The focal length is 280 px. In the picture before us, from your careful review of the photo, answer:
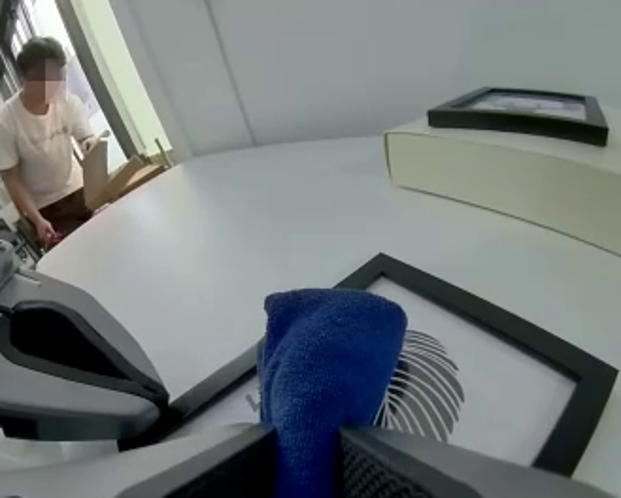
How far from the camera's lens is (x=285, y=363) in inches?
4.23

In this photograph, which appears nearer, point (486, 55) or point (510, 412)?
point (510, 412)

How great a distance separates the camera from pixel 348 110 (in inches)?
23.66

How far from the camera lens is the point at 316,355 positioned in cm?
10.7

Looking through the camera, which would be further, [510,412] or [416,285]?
[416,285]

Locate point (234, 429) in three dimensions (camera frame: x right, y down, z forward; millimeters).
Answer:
(-27, 64, 88)

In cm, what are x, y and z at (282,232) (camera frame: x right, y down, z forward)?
(-2.8, -1.6, 28.5)

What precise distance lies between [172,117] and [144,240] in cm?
68.4

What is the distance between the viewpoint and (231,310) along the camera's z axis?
20.5 centimetres

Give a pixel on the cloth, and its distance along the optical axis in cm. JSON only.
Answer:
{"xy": [319, 363], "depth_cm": 10.5}

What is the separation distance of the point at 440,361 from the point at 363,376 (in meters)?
0.043

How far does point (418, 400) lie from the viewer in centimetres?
10.9

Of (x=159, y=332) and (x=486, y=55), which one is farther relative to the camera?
(x=486, y=55)

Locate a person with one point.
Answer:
[50,138]

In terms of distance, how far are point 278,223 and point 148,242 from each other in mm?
211

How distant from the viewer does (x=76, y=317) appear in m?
0.124

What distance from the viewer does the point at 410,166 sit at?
0.275 m

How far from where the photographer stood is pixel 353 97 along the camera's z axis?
57.6 centimetres

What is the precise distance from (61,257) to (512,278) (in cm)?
73.3
